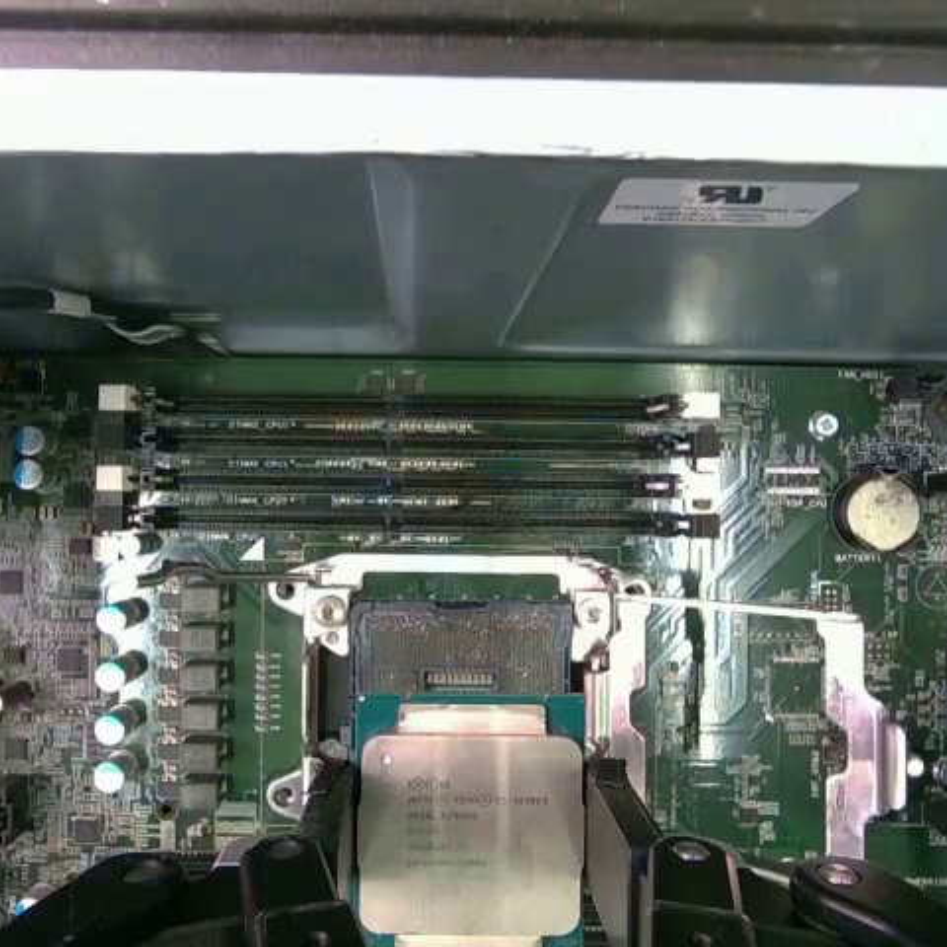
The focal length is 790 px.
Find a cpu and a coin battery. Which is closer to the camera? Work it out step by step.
Cpu: pixel (466, 827), depth ≈ 15.0 cm
Coin battery: pixel (874, 511), depth ≈ 21.0 cm
Depths: 15.0 < 21.0
Closer: cpu
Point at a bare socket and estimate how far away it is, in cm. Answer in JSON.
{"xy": [462, 648], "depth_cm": 21.1}
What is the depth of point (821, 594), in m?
0.216
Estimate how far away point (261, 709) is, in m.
0.213
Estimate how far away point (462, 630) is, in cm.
21.1
